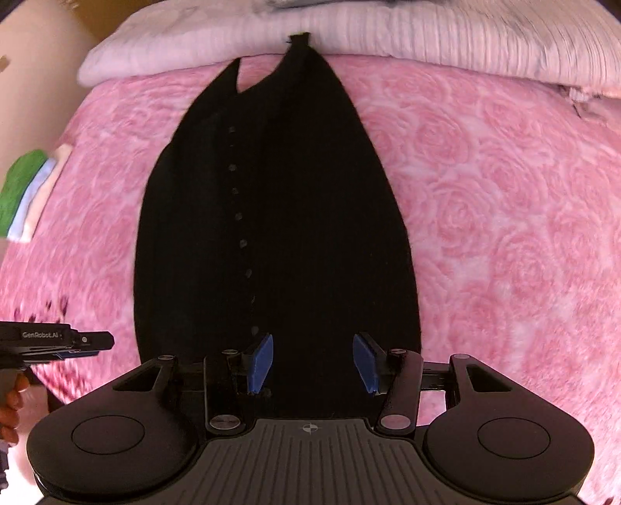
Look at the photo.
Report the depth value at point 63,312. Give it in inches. around 18.5 inches
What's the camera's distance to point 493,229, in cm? around 34.7 centimeters
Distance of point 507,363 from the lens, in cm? around 28.8 centimeters
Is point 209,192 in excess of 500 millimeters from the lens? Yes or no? no
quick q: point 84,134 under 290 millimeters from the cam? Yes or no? no
